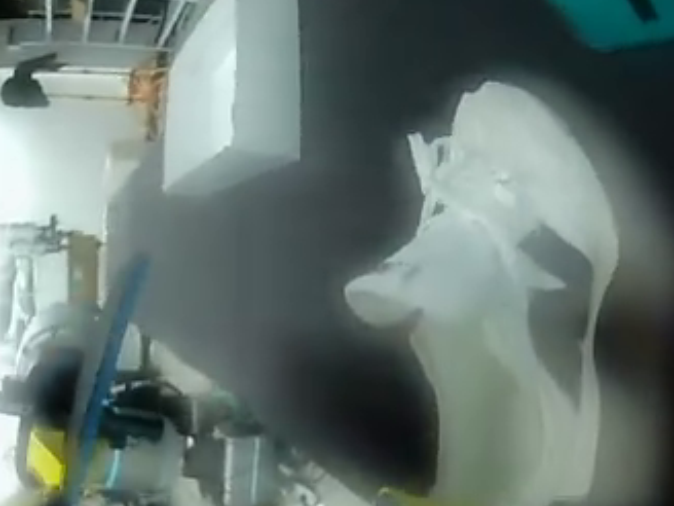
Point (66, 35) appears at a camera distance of 391.0 centimeters.
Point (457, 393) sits 23.9 centimeters from the camera.
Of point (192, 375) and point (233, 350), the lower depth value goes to point (233, 350).
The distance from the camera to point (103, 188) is 406.7 centimeters.
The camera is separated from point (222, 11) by 56.9 centimeters.
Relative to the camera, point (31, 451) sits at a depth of 17.3 centimeters.
